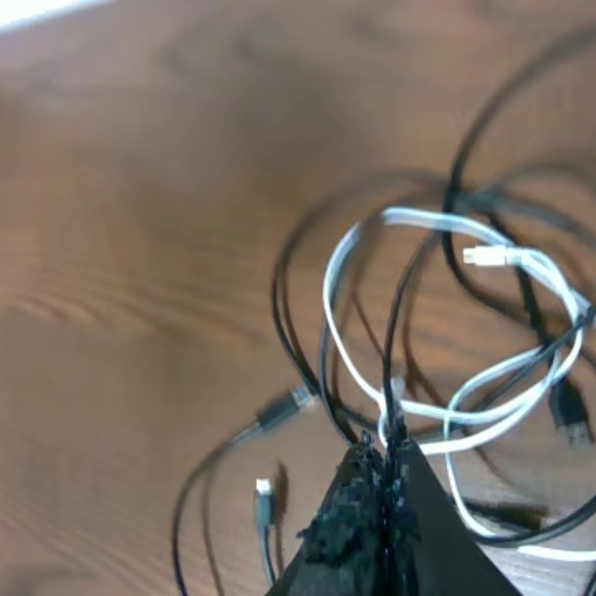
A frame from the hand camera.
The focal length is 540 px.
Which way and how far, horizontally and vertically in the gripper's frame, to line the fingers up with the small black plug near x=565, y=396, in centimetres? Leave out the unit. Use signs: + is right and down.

(10.2, 9.0)

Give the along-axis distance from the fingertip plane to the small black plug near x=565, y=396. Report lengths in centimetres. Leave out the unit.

15.7

